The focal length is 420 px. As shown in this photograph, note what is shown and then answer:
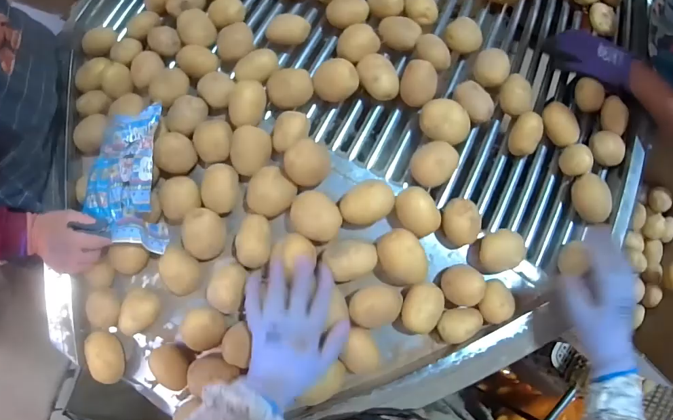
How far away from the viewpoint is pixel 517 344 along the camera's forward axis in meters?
0.481

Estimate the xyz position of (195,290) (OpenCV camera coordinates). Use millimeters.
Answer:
(-201, 115, 572)

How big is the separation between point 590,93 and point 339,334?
534 millimetres

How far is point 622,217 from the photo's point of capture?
1.677 ft

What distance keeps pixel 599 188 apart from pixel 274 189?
0.468 metres

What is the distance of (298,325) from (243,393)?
0.342 feet

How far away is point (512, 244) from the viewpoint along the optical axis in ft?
1.731

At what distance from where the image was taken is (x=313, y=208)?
533 mm

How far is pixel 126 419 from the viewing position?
901 millimetres

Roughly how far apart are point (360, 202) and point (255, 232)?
5.59 inches

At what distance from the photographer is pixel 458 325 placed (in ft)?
1.675

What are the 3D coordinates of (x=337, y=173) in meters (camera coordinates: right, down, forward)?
(0.002, -0.050, 0.583)

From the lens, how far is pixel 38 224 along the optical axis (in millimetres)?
477

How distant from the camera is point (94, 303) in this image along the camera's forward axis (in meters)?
0.524

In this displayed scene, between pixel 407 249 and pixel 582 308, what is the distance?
0.760 feet

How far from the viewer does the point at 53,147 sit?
21.44 inches

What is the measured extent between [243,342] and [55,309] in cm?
29.6

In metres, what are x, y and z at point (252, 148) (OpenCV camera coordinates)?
(-0.111, -0.083, 0.552)
